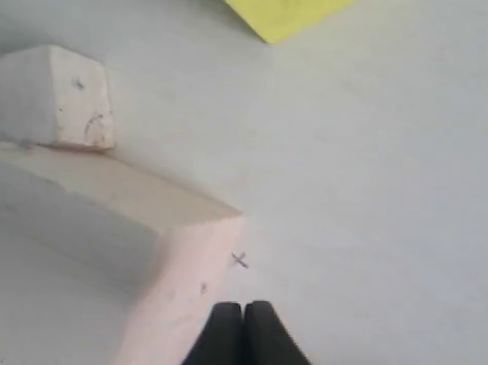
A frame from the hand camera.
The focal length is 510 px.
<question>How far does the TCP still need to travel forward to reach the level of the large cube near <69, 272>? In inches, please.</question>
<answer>1.1 inches</answer>
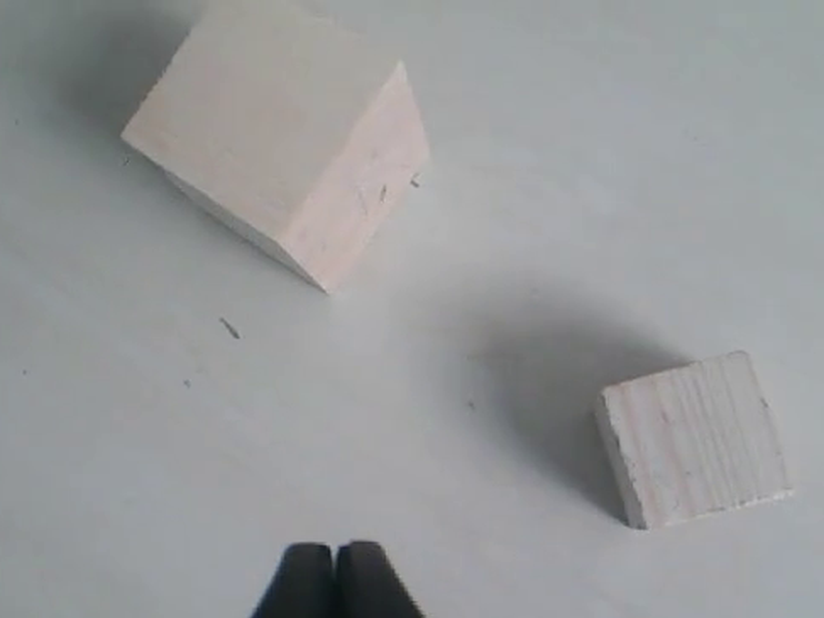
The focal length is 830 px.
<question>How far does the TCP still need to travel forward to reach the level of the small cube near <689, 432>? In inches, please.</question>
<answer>6.2 inches</answer>
